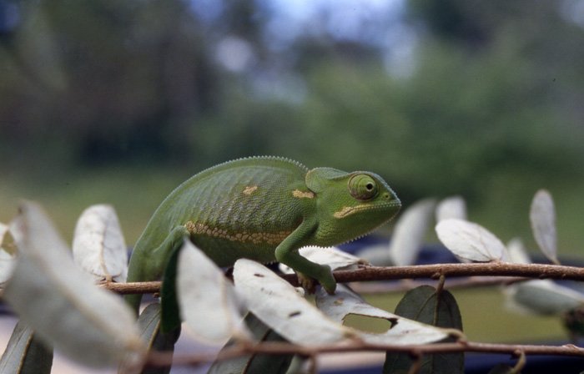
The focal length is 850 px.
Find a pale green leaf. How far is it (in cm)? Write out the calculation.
Pixel: (66, 298)
Edge pixels: (12, 231), (118, 361)
Size in the image = √((118 − 12)² + (361 − 231)²) = 168 px
Real size ≈ 5.7 cm
Distance from the camera = focal length × real size / size in the image = 850 × 5.7 / 168 = 28.8 cm
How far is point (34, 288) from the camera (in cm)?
28.6
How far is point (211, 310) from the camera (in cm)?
31.1
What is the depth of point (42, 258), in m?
0.284
